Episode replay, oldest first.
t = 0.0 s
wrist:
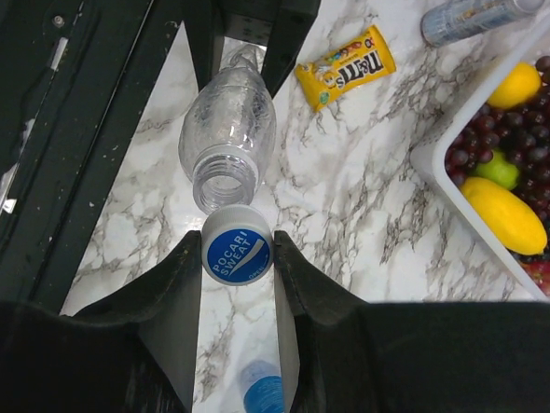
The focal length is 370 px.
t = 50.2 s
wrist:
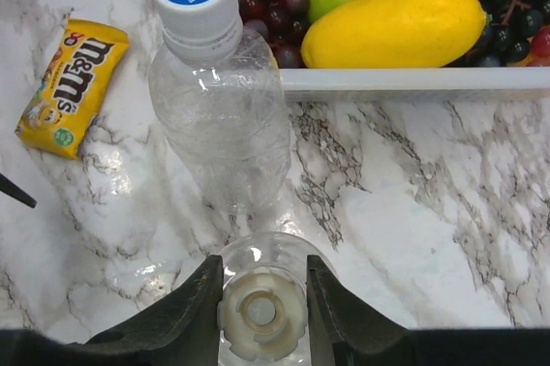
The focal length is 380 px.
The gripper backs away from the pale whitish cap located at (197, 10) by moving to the right.
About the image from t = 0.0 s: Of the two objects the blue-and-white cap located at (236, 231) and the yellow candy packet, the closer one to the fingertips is the blue-and-white cap.
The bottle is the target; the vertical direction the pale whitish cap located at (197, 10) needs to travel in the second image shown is down.
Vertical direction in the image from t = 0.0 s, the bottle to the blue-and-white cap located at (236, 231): down.
